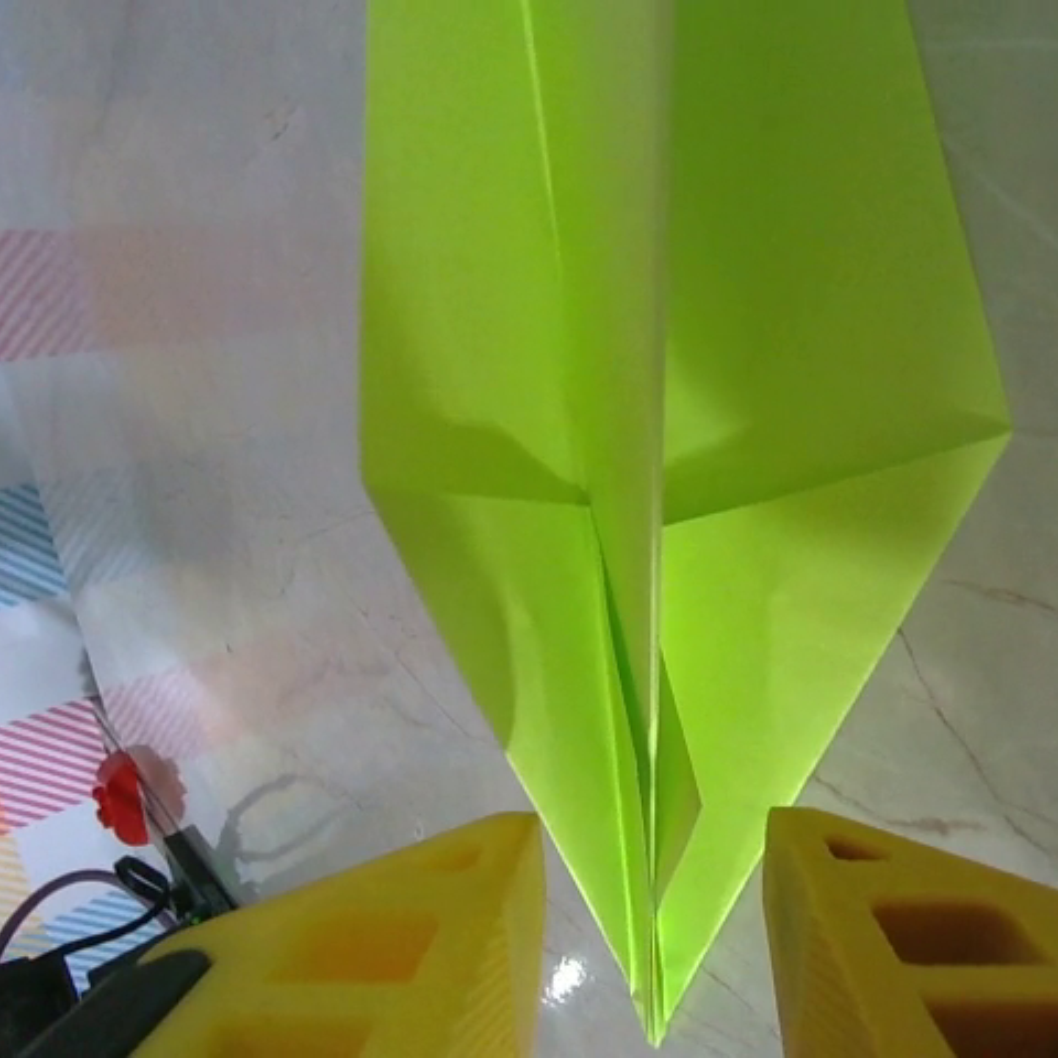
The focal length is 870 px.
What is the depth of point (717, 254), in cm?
9.4
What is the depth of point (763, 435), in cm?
9.5
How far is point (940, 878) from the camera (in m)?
0.073
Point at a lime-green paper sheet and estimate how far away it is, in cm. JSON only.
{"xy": [684, 428], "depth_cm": 10.0}
